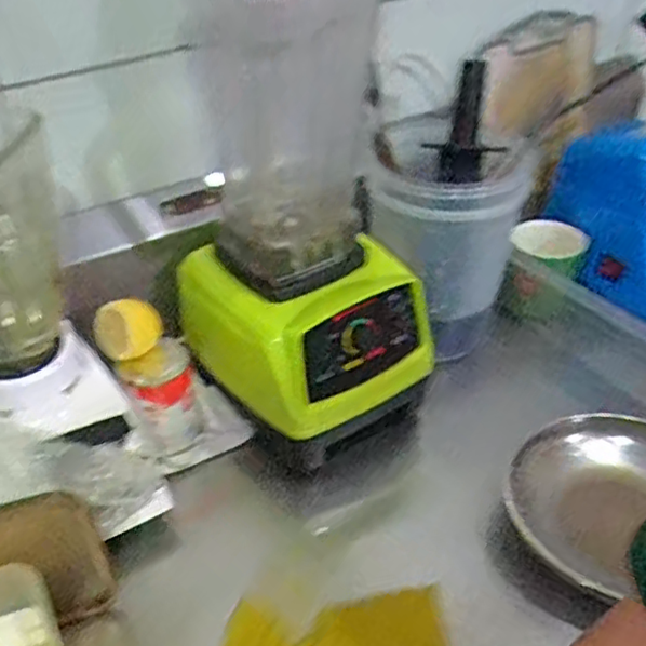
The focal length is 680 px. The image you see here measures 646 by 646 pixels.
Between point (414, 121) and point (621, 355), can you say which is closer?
point (621, 355)

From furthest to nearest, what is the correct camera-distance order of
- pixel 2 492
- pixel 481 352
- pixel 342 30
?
pixel 481 352 → pixel 342 30 → pixel 2 492

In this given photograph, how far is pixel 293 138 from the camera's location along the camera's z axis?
2.055 feet

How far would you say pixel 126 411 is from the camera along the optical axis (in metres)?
0.61

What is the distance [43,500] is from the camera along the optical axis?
473 mm

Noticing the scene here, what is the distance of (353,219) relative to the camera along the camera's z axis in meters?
0.71

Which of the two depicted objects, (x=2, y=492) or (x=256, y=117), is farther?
(x=256, y=117)

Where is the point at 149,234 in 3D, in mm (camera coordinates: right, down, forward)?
(-196, -98, 769)

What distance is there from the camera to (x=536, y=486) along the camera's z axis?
0.67m

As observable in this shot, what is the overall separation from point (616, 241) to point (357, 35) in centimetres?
57.6

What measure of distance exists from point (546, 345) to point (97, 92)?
0.57m

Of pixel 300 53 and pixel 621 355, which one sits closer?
pixel 300 53

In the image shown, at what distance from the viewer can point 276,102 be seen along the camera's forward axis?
0.60 m

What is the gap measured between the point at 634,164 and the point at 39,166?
700 millimetres

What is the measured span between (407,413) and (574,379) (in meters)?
0.22

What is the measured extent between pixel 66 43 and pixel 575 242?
65.4cm

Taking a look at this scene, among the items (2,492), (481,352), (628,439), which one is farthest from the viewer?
(481,352)

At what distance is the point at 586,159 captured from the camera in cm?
94.0

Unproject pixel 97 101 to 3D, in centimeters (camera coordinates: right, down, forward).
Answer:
(-23.3, -22.7, 71.4)

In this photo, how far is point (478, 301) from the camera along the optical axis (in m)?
0.83

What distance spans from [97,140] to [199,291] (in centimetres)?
20.4

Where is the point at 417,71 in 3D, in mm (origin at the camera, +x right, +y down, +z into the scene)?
(113, -307, 906)

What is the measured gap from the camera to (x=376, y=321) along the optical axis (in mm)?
678
